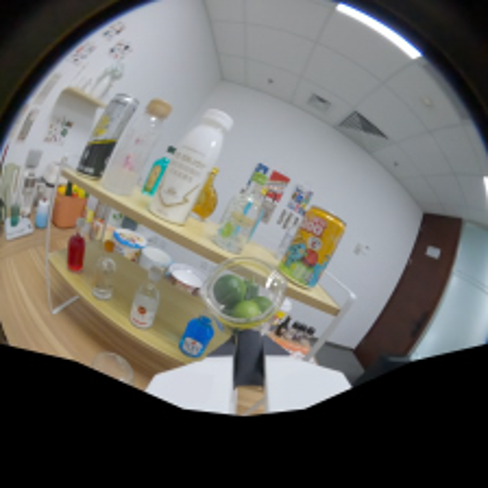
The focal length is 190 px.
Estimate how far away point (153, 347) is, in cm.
21.9
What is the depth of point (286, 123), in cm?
181.8
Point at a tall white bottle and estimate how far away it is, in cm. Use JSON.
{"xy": [197, 153], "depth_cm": 19.1}
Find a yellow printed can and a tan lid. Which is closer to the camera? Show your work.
Yellow printed can: pixel (316, 240), depth ≈ 20.3 cm
Tan lid: pixel (155, 107), depth ≈ 18.3 cm
Compare the depths: 18.3 < 20.3
Closer: tan lid
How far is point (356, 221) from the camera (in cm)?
200.8
